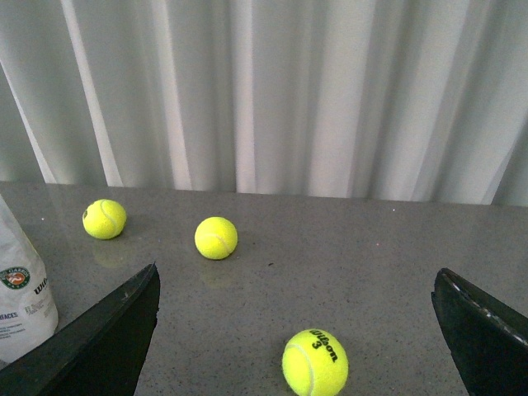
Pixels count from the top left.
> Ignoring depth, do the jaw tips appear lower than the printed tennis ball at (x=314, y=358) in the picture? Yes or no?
No.
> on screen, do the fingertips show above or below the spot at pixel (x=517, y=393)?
The fingertips appear above the spot at pixel (x=517, y=393) in the photo.
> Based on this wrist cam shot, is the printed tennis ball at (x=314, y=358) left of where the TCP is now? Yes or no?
no
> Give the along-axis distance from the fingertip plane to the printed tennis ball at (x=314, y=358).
Around 0.116 metres to go.
